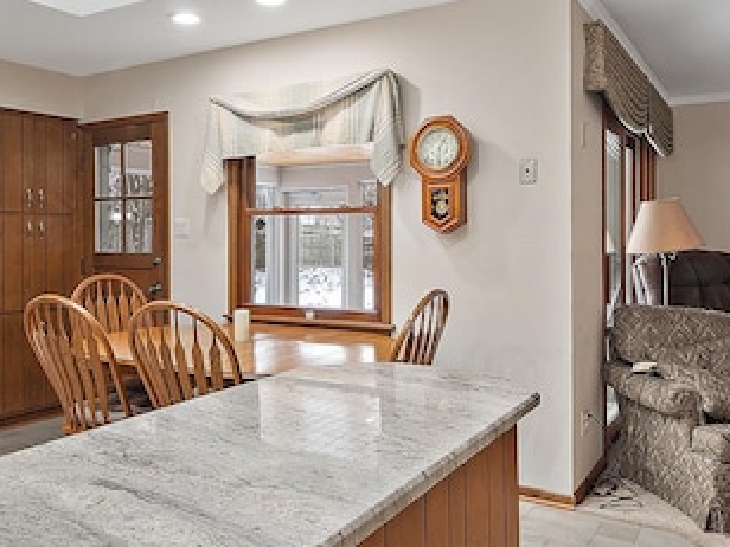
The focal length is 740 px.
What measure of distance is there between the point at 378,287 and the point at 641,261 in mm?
2077

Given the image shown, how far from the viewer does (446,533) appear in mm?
1298

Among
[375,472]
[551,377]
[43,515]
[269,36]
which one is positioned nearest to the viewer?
[43,515]

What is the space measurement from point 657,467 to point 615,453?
1.81 ft

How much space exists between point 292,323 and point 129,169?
67.6 inches

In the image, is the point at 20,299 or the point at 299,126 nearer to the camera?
the point at 299,126

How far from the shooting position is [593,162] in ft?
12.3

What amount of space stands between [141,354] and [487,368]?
5.97 feet

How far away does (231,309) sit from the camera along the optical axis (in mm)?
4401

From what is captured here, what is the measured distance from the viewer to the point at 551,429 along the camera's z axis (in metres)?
3.48

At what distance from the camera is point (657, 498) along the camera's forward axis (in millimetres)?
3558

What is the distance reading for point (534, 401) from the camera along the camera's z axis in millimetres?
1585

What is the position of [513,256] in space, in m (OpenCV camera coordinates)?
(0.70, -0.08, 3.52)

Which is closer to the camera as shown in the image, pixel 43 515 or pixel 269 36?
pixel 43 515

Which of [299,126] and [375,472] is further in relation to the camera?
[299,126]

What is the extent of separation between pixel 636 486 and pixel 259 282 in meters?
2.29

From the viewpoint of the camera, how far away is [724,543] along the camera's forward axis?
3.06 meters

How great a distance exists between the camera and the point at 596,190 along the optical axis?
379 centimetres

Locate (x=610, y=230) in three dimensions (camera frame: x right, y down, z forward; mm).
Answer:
(1465, -262, 4454)

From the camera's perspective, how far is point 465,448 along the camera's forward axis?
49.1 inches

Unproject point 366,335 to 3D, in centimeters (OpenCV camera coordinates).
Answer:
(0, 31, 383)

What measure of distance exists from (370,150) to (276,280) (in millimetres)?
988

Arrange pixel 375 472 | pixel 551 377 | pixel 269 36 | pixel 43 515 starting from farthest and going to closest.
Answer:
pixel 269 36, pixel 551 377, pixel 375 472, pixel 43 515
